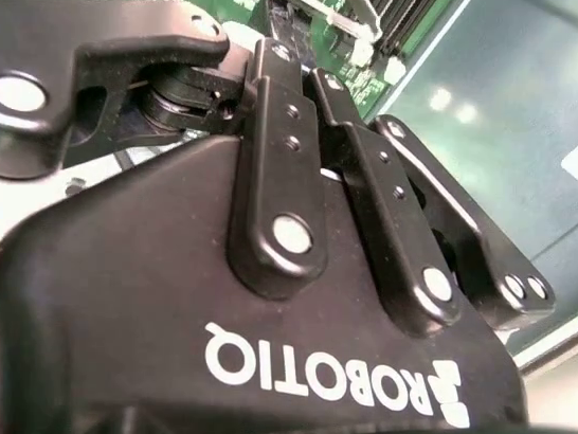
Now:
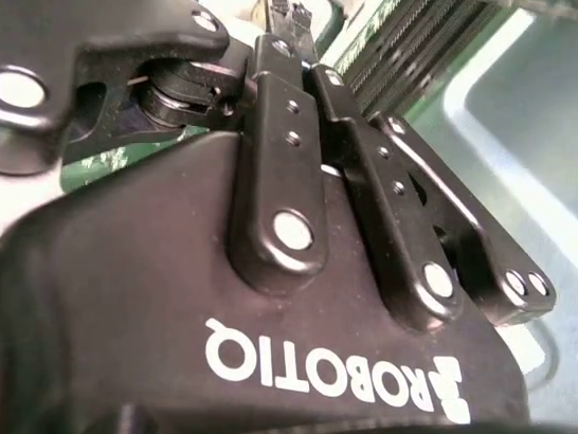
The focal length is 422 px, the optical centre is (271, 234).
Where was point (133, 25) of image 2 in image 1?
moved
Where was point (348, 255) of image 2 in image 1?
moved
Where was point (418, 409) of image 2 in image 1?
moved
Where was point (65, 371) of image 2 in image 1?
on the gripper
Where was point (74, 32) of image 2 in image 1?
moved
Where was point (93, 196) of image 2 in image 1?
on the gripper
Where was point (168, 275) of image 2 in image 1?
moved
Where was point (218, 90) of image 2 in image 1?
moved
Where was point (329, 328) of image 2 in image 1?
moved
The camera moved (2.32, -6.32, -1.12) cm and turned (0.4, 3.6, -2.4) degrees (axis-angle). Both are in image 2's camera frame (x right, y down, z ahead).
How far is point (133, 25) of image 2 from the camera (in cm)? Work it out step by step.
Match in image 1: it moved, so can't triangulate
Depth by eye: about 9.5 cm
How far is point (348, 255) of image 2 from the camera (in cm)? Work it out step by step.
Match in image 1: it moved, so can't triangulate
Depth by eye: about 8.7 cm
